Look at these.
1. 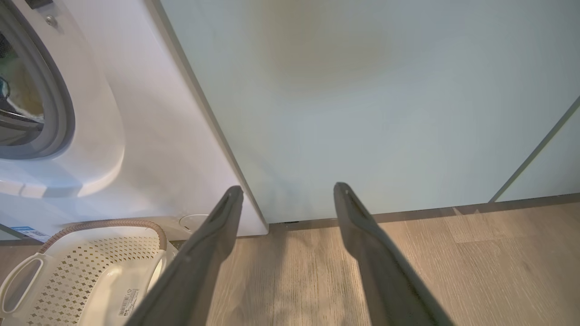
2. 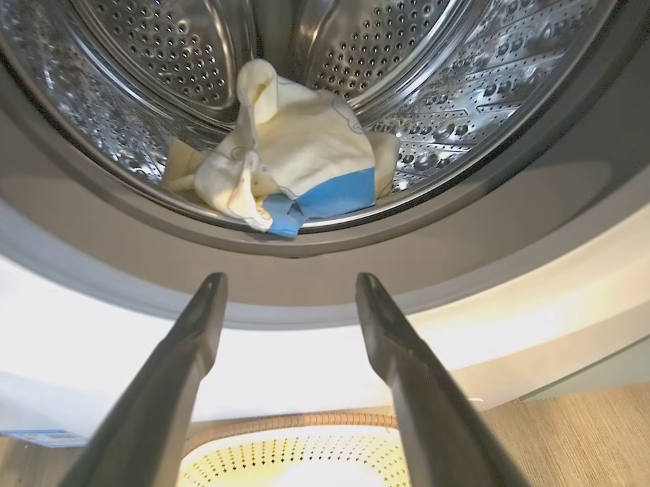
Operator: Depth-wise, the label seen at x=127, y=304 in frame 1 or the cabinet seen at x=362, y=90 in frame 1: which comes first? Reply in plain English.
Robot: Looks like the cabinet.
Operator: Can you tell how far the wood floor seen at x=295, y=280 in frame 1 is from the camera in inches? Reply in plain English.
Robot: Around 16.9 inches.
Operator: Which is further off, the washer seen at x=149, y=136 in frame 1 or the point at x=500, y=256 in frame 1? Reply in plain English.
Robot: The point at x=500, y=256 in frame 1 is deeper.
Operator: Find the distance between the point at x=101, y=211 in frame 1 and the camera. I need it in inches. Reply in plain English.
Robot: 15.6 inches or so.
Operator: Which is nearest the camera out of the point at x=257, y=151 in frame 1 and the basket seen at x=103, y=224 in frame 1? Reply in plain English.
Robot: That's the point at x=257, y=151 in frame 1.
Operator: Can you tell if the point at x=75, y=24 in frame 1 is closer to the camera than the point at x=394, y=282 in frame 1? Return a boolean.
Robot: false
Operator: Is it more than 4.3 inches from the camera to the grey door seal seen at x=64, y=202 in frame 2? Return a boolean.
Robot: true
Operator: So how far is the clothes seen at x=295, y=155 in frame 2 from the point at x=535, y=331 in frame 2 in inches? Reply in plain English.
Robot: Estimated: 8.4 inches.
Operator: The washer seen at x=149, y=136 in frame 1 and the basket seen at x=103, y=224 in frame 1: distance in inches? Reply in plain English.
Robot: Looks like 11.3 inches.
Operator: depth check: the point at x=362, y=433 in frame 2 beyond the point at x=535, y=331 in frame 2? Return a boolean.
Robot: true
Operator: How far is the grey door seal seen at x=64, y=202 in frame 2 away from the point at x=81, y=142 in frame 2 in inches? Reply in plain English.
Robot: Looks like 2.0 inches.
